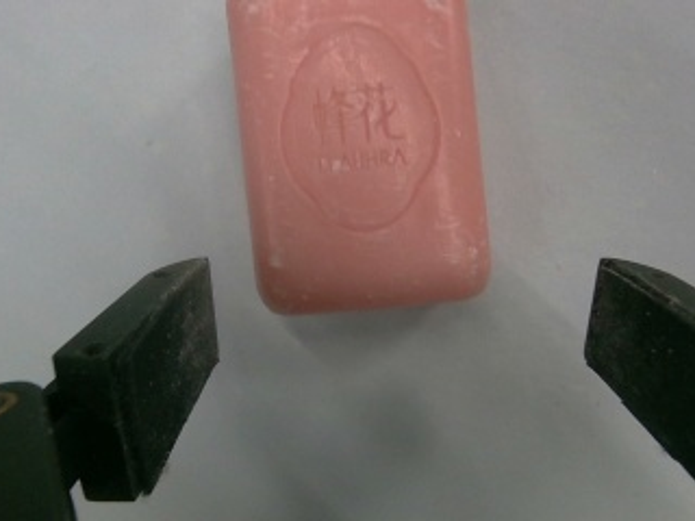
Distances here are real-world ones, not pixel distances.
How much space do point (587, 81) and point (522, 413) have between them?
90 millimetres

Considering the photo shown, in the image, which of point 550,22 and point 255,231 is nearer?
point 255,231

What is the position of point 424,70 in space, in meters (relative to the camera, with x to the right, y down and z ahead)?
(0.016, -0.039, 0.096)

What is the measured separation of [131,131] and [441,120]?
0.08 metres

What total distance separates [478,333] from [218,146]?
0.09 metres

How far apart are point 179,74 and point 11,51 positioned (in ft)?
0.15

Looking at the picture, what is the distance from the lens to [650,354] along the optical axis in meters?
0.07

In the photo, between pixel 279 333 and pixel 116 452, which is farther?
pixel 279 333

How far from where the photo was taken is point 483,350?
12.5cm

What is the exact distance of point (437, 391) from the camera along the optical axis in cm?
12.6

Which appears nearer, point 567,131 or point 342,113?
point 342,113

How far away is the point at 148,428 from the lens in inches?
2.77

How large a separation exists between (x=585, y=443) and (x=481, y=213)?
0.07 meters

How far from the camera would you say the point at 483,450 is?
0.13 m

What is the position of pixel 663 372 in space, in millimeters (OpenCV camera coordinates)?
(50, 18, 73)

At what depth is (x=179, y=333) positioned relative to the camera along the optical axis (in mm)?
81

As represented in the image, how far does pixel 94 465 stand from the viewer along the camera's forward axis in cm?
6.6

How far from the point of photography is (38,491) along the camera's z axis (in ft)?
0.16

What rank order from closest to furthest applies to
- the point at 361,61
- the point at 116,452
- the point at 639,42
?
the point at 116,452, the point at 361,61, the point at 639,42

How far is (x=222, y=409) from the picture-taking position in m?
0.13

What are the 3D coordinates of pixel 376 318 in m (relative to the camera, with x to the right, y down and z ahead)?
(0.008, 0.015, 0.127)

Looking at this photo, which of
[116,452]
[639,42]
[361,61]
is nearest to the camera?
[116,452]

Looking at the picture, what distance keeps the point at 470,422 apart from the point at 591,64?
100mm
